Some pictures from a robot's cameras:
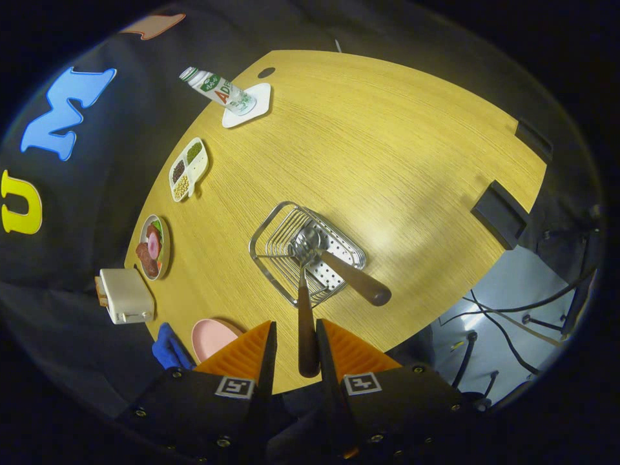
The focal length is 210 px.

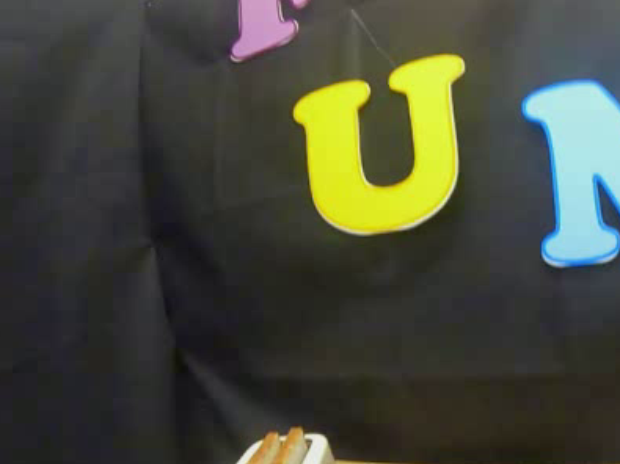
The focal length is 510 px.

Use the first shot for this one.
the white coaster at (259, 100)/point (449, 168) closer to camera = point (449, 168)
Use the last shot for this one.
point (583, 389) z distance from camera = 66.4 centimeters
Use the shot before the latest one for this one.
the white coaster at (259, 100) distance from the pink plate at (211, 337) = 60.6 centimeters
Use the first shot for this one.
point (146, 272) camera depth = 48.1 centimeters
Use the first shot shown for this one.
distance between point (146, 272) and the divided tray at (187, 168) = 36.7 centimeters
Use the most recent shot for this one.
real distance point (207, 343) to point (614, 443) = 81.1 centimeters
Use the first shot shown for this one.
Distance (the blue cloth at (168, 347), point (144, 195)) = 61.6 centimeters
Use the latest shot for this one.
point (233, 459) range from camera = 105.0 centimeters
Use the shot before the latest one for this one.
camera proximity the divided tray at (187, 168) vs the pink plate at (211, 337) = the pink plate
